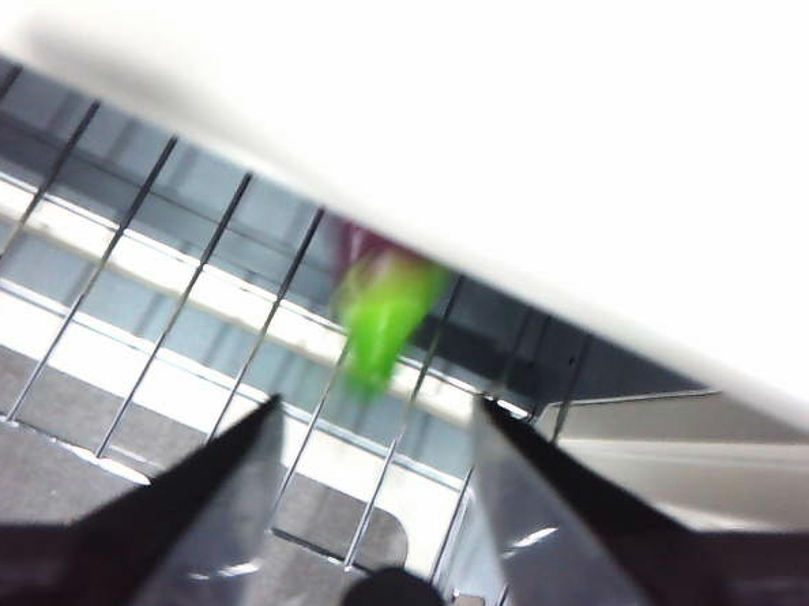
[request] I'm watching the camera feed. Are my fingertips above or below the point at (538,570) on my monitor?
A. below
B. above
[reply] B
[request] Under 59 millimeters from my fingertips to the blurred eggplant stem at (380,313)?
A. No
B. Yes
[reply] B
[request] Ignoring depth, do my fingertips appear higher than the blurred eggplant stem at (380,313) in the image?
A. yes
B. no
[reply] B
